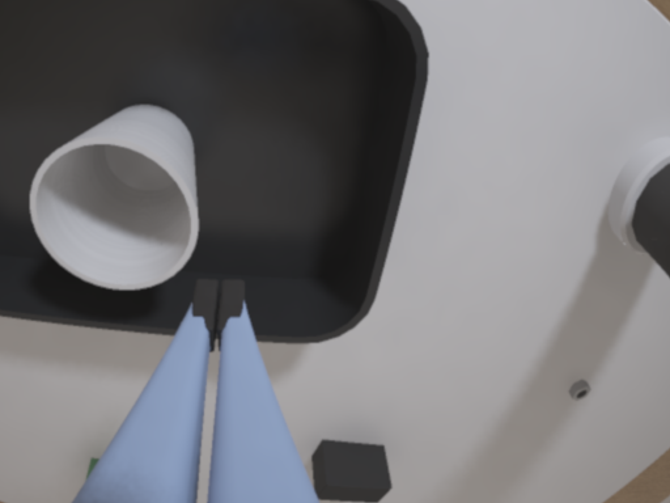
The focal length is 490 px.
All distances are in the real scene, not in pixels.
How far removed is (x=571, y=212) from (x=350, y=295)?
17.3 centimetres

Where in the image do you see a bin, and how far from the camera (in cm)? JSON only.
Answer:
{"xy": [204, 54], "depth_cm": 23.3}

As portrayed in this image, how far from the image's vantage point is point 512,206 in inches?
12.42

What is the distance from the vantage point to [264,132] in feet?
0.863

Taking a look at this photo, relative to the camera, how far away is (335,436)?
17.30 inches

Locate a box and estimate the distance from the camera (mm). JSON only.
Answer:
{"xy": [350, 472], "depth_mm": 417}

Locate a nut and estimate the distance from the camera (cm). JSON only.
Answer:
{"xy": [580, 389], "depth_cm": 43.7}

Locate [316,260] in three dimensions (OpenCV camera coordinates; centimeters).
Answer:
(-1.2, 0.5, 31.6)

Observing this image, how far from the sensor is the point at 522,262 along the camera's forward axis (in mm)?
345

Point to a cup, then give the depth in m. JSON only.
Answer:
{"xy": [121, 201], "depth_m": 0.254}

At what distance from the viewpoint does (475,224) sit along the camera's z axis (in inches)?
12.59

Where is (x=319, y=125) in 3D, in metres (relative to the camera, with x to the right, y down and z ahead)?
(-0.008, -0.069, 0.265)

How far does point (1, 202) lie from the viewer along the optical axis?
26.2cm

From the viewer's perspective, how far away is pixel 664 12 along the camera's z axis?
3.488ft

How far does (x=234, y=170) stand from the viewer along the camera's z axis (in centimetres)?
27.4
